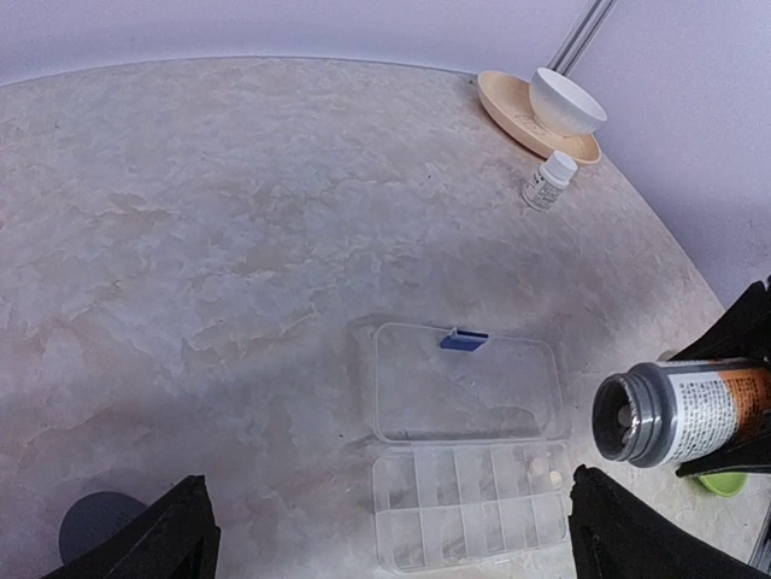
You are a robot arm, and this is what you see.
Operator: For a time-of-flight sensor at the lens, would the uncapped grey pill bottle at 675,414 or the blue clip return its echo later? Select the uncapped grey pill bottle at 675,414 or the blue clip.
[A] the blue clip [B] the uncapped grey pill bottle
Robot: [A] the blue clip
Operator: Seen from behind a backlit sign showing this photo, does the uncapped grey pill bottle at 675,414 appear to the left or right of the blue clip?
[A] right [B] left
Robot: [B] left
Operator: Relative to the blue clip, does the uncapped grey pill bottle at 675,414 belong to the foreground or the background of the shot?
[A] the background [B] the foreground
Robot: [B] the foreground
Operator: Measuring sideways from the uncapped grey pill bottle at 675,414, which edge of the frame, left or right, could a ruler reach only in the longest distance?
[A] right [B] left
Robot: [B] left
